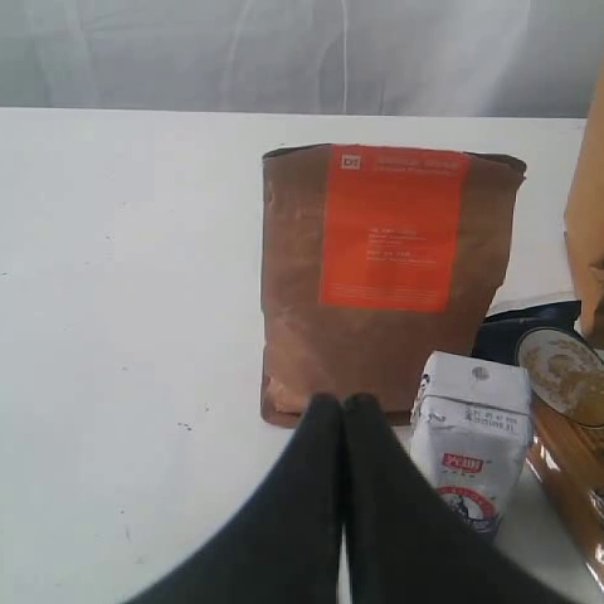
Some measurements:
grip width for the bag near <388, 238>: 0.119 meters
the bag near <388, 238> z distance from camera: 0.302 meters
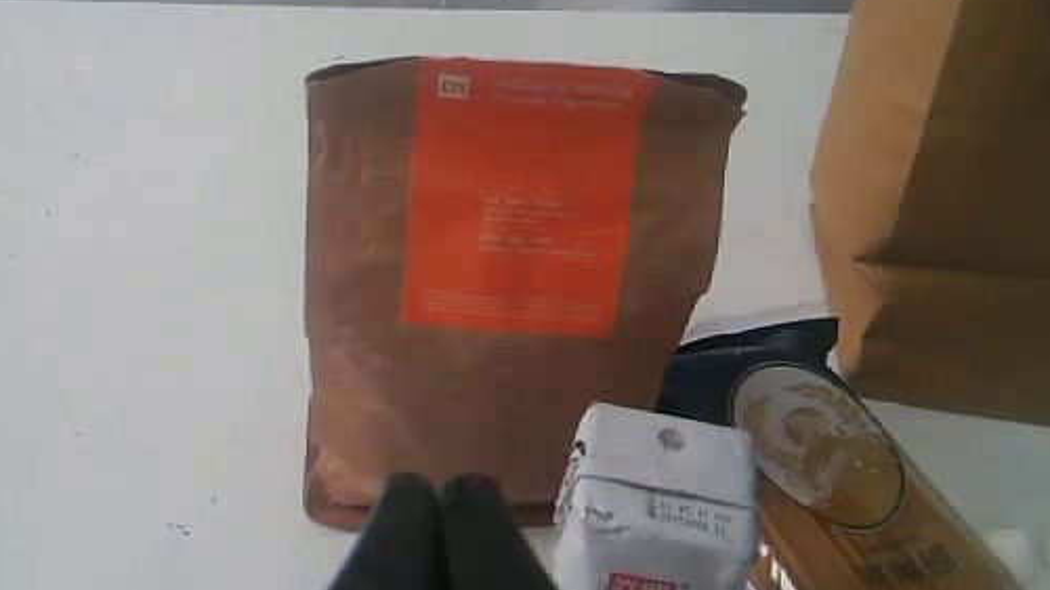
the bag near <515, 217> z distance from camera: 0.302 meters
